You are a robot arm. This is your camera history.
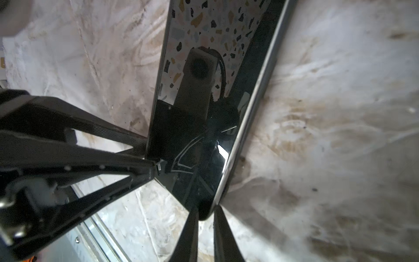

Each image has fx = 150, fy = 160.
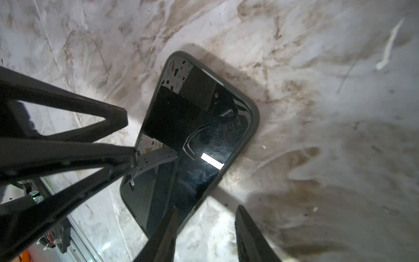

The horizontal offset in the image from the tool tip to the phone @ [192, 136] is 0.3 inches left.
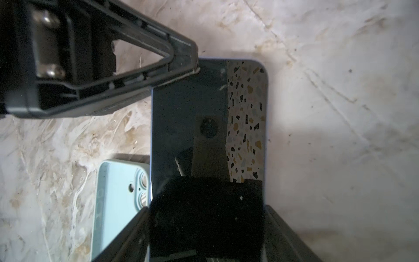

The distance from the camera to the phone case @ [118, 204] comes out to 6.0 inches.
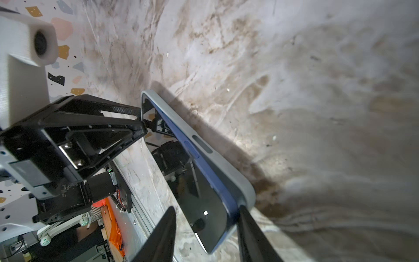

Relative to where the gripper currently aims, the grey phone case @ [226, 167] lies 0.6 inches right and 0.8 inches up.
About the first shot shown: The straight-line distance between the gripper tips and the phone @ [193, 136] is 1.9 inches.
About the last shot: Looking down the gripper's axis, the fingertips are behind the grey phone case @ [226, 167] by 0.7 inches.
